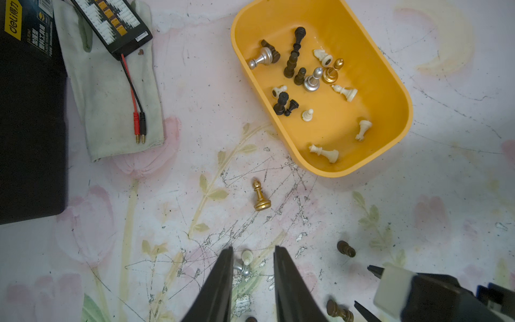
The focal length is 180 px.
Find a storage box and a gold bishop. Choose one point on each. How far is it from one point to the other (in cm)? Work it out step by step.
Storage box: pixel (370, 50), depth: about 23.9 cm
Gold bishop: pixel (260, 196), depth: about 25.6 cm
Offset across the image: about 23.5 cm
Depth offset = 25.6 - 23.9 = 1.7 cm
Straight-line distance = sqrt(offset across the image^2 + depth offset^2) = sqrt(23.5^2 + 1.7^2) = 23.6 cm
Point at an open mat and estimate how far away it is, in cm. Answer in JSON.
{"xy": [418, 223], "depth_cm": 26.6}
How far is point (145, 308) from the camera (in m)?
0.245
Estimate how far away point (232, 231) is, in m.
0.261
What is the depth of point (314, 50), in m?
0.298
